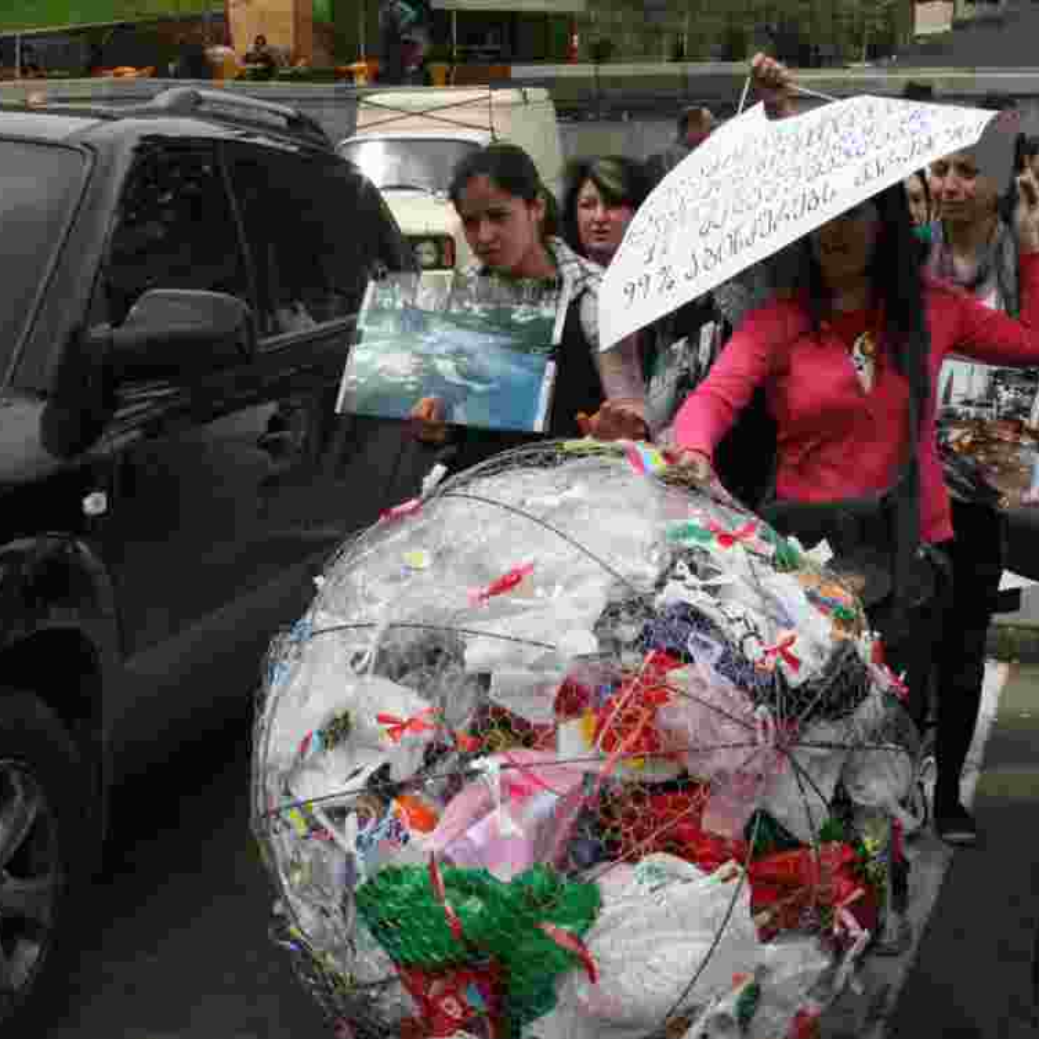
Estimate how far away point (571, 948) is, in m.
3.145
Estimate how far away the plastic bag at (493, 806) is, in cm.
324.2
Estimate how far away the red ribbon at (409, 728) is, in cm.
335.2
